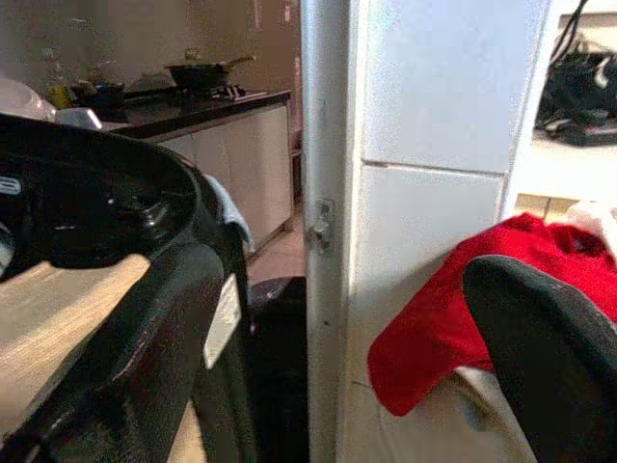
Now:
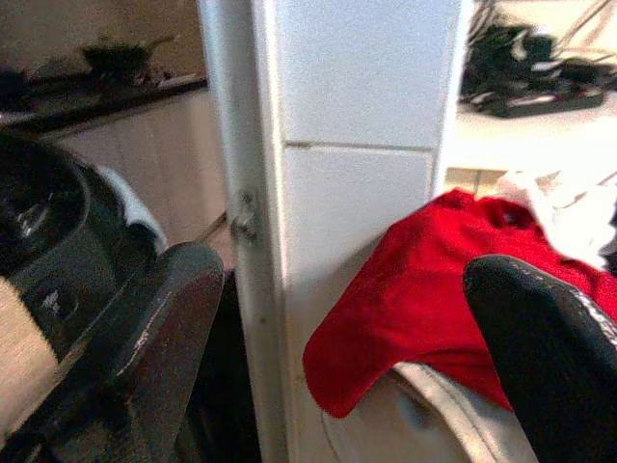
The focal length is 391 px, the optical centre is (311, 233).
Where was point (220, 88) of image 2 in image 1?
[310, 111]
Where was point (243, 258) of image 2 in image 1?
[314, 264]
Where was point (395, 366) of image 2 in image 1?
[458, 370]
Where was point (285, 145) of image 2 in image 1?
[364, 163]
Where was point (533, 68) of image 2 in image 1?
[613, 95]
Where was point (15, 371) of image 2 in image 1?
hidden
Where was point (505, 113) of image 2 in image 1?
[581, 141]
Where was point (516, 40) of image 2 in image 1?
[599, 67]
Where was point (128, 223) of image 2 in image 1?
[226, 221]
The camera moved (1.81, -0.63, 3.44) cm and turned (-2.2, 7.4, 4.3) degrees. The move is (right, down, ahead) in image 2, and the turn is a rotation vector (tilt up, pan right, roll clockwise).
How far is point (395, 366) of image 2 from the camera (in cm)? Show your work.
Same point in image 1: (458, 370)
Lens distortion: small
Corrected for the turn = (458, 370) rotated by (2.2, -7.4, -4.3) degrees = (410, 339)
Disparity in y = 339 − 366 = -27 px
Pixels from centre = 339 − 233 = 106 px
Depth = (focal length × move down − pixels from centre × move ahead) / disparity = (391 × (-0.63) − 106 × 3.44) / (-27) = (-246.33 − 364.64) / (-27) = -610.97 / (-27) = 22.6 cm
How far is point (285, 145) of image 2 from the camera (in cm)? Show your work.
Same point in image 1: (364, 163)
Lens distortion: small
Corrected for the turn = (364, 163) rotated by (2.2, -7.4, -4.3) degrees = (307, 146)
Disparity in x = 307 − 285 = 22 px
Pixels from centre = 307 − 311 = -4 px
Depth = (focal length × move right − pixels from centre × move ahead) / disparity = (391 × 1.81 − (-4) × 3.44) / 22 = (707.71 − (-13.76)) / 22 = 721.47 / 22 = 32.8 cm
